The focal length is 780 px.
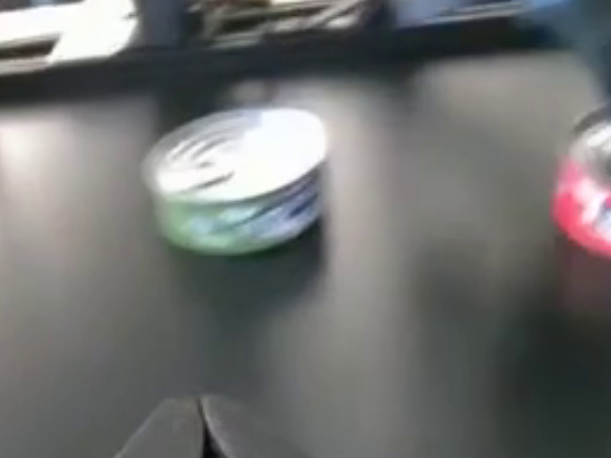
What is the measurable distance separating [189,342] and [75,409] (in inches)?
2.23

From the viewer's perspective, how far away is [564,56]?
1.667 feet

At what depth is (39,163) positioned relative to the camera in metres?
0.462

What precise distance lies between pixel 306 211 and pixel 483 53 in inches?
8.15

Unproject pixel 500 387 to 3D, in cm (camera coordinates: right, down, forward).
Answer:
(6.8, 5.8, 29.6)

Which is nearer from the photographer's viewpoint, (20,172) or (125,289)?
(125,289)

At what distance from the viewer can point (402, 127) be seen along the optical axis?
45.8 centimetres

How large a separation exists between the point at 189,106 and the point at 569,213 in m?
0.244

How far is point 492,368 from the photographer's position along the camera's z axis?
304 mm

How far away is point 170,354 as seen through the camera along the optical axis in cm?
31.8

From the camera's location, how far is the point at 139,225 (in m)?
0.399

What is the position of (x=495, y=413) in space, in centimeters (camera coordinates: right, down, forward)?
(6.5, 6.6, 28.6)

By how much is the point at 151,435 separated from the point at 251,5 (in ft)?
1.693

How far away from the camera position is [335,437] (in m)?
0.280

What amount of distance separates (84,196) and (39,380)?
14.4 centimetres

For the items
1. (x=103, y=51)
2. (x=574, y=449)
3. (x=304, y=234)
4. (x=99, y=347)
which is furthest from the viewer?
(x=103, y=51)

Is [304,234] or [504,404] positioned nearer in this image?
[504,404]

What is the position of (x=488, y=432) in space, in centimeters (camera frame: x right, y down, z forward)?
(6.1, 7.1, 27.9)

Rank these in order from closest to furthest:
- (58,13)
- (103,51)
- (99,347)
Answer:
(99,347) → (103,51) → (58,13)

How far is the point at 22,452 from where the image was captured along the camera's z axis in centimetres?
27.6

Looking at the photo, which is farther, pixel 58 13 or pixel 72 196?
pixel 58 13

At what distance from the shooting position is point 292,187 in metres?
0.363

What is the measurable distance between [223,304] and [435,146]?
15.9cm
